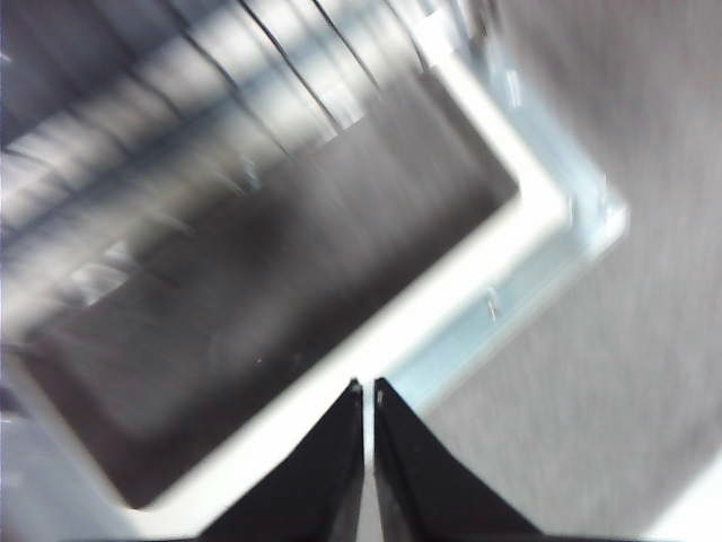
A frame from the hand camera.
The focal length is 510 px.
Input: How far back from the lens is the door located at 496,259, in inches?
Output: Roughly 10 inches.
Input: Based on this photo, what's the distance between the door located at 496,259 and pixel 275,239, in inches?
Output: Approximately 4 inches.
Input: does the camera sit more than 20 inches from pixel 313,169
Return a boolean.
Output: false
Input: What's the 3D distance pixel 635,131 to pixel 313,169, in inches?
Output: Around 8 inches, point to point.
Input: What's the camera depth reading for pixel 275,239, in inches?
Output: Somewhere near 10 inches.
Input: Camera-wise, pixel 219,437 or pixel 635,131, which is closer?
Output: Should be pixel 219,437.
